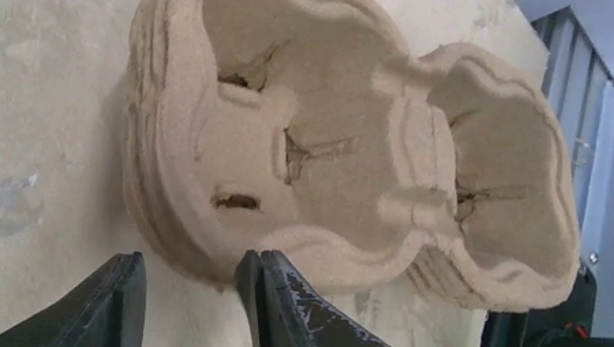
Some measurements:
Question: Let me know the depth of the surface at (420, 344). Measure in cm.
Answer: about 30.2 cm

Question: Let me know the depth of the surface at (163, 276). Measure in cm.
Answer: about 20.7 cm

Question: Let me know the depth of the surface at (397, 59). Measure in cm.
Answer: about 21.4 cm

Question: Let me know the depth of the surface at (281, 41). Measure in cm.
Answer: about 20.7 cm

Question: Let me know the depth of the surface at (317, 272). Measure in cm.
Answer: about 16.7 cm

